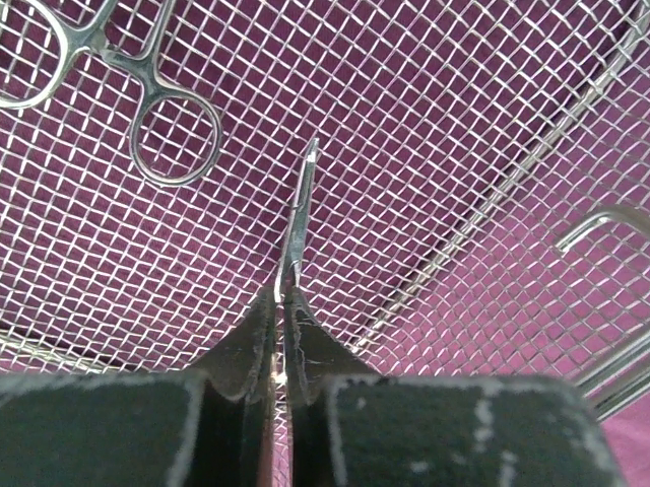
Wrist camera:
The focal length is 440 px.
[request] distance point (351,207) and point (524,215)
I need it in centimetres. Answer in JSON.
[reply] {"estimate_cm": 6.4}
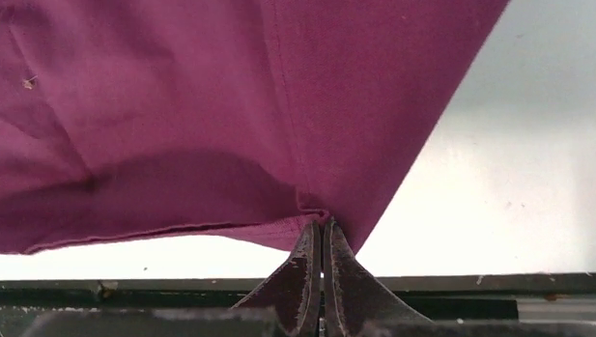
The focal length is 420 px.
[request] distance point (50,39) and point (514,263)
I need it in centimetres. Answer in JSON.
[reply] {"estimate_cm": 28.5}
